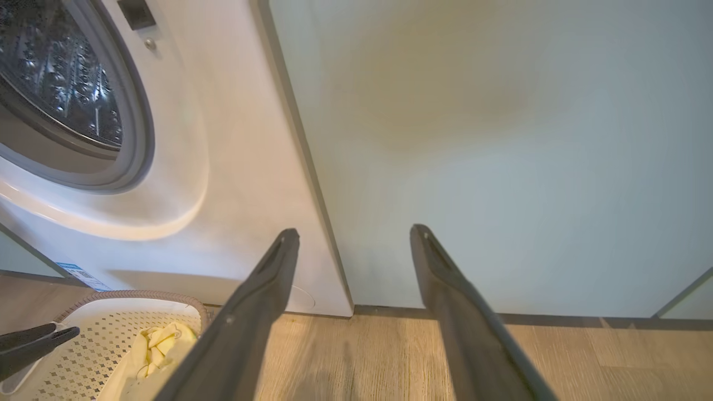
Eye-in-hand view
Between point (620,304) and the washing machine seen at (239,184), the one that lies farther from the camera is point (620,304).
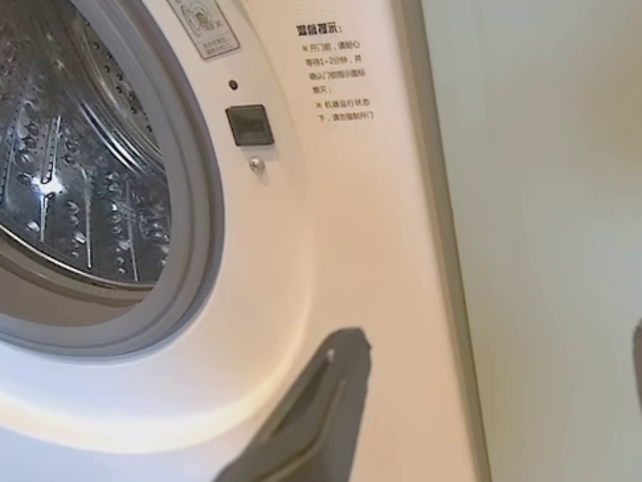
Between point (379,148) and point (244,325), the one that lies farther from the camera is point (244,325).
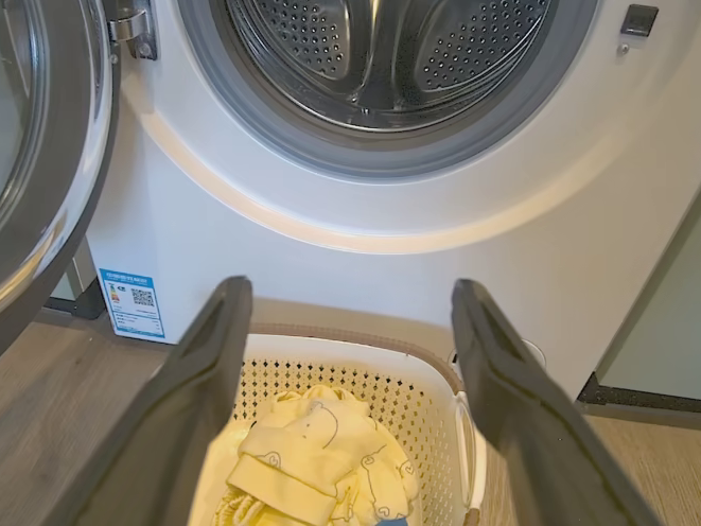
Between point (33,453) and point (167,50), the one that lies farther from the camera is point (33,453).
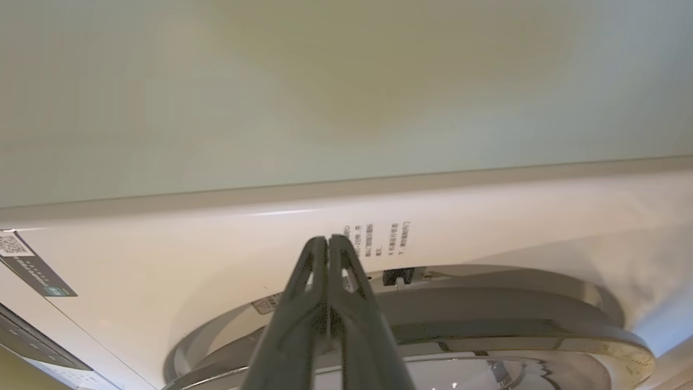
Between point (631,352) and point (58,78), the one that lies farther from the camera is point (631,352).
